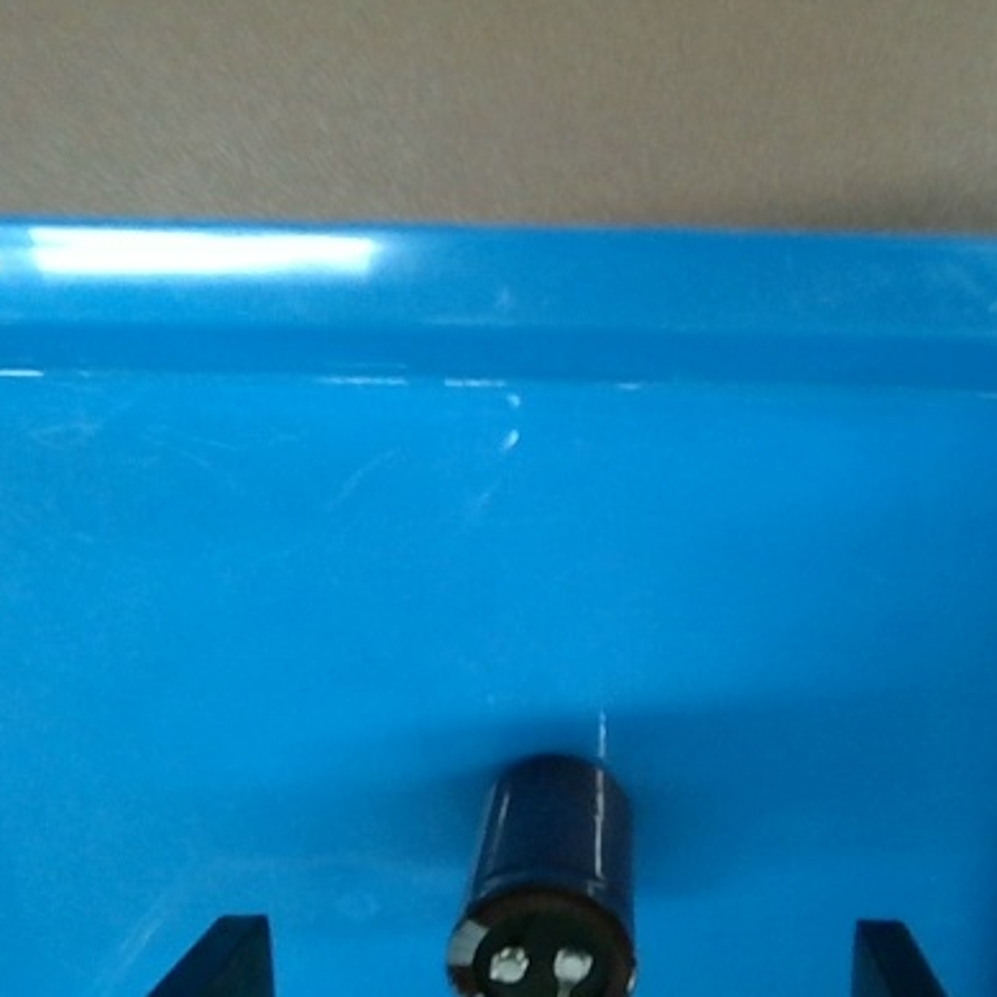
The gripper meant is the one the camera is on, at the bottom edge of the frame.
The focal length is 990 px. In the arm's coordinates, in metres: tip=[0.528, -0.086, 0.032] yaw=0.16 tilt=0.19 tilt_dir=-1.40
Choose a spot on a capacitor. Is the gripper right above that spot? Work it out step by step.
Capacitor: pixel (545, 898)
Spot straight below the gripper: (561, 976)
Offset right in the picture ≈ -0.001 m
Offset up in the picture ≈ 0.021 m
Picture right, in the arm's axes = (cos(yaw), sin(yaw)) = (cos(0.16), sin(0.16)) = (0.987, 0.159)
Picture up, in the arm's axes = (-sin(yaw), cos(yaw)) = (-0.159, 0.987)
Move = offset right × picture right + offset up × picture up = -0.001 × (0.987, 0.159) + 0.021 × (-0.159, 0.987) = (-0.004, 0.021) m
Goal = tip + move = (0.528, -0.086) + (-0.004, 0.021) = (0.524, -0.065) m
Distance to move = √((-0.004)² + 0.021²) = 0.021 m
Lined up (within 0.02 m)? 0.021 ≥ 0.02, so no
